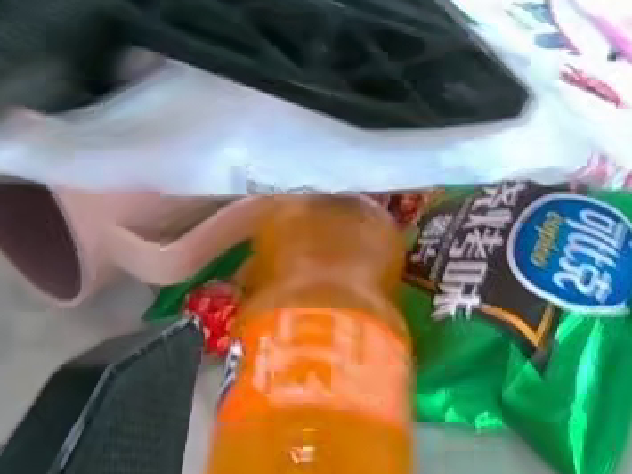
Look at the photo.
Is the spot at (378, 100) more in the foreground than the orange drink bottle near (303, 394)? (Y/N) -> Y
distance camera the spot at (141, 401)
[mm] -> 80 mm
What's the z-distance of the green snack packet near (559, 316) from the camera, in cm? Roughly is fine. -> 19 cm
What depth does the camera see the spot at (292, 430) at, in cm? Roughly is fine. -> 17 cm
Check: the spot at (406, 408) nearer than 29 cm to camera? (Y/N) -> Y
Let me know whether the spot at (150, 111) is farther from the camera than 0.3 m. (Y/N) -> N
